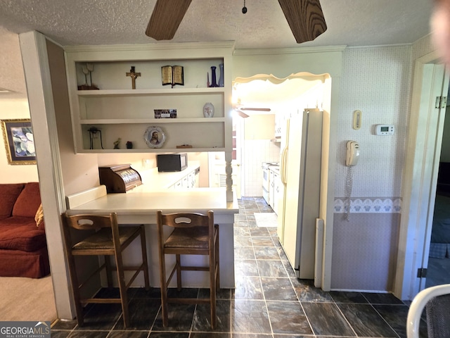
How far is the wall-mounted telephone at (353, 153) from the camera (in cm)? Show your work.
Edges: (353, 140), (352, 166)
Actual size parallel to the image plane ~ 22.5 cm
Size in the image = sqrt((353 - 352)**2 + (166 - 140)**2) = 26 px
Focal length ~ 190 px
Depth = focal length * actual size / size in the image = 190 * 22.5 / 26 = 164.4 cm
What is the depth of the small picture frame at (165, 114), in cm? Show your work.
Edges: (153, 114), (177, 113)
Actual size parallel to the image plane ~ 20.7 cm
Size in the image = sqrt((177 - 153)**2 + (114 - 113)**2) = 24 px
Depth = focal length * actual size / size in the image = 190 * 20.7 / 24 = 163.9 cm
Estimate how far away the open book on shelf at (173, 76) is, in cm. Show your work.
Edges: (161, 76), (183, 76)
Actual size parallel to the image plane ~ 19.4 cm
Size in the image = 183 - 161 = 22 px
Depth = focal length * actual size / size in the image = 190 * 19.4 / 22 = 167.5 cm
